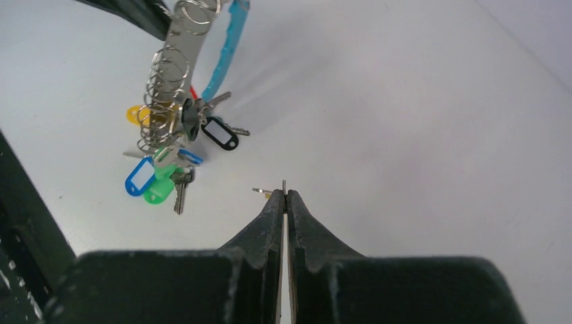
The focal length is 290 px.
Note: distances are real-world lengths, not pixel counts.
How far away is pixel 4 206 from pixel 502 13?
2.415 feet

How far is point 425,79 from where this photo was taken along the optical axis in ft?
1.40

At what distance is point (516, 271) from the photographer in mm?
348

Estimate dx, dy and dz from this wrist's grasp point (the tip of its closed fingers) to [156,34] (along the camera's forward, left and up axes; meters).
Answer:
(0.031, 0.081, 0.097)

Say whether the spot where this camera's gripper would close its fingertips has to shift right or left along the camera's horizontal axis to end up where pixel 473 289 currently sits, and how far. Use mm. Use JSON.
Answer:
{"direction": "right", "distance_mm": 22}

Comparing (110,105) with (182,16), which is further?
(110,105)

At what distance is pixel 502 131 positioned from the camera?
1.378 ft

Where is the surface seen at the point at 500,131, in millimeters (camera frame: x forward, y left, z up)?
(419, -308, 45)

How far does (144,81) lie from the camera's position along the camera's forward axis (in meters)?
0.34

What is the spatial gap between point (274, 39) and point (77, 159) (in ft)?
0.91

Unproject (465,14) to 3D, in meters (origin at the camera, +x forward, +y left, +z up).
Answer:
(0.493, -0.303, 0.254)

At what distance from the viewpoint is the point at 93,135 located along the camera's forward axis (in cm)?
30.7

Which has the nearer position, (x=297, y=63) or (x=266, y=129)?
(x=266, y=129)

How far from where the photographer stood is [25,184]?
0.945ft

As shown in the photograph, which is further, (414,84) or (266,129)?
(414,84)

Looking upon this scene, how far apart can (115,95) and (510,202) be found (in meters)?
0.51

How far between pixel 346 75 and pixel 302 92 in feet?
0.24

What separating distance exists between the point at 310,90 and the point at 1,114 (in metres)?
0.34

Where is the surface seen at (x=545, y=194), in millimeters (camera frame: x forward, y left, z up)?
(396, -354, -45)

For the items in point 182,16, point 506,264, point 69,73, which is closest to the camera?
point 182,16

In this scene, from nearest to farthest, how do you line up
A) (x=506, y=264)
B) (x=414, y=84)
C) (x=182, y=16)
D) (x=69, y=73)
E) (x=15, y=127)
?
1. (x=182, y=16)
2. (x=15, y=127)
3. (x=69, y=73)
4. (x=506, y=264)
5. (x=414, y=84)

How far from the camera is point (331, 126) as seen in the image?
0.37m

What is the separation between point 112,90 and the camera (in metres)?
0.33

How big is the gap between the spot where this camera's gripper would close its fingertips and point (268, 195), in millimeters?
175

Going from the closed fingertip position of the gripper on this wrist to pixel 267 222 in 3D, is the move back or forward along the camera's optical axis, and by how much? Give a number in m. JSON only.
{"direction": "back", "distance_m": 0.051}

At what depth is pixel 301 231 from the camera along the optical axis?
9.1cm

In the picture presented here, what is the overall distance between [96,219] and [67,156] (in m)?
0.07
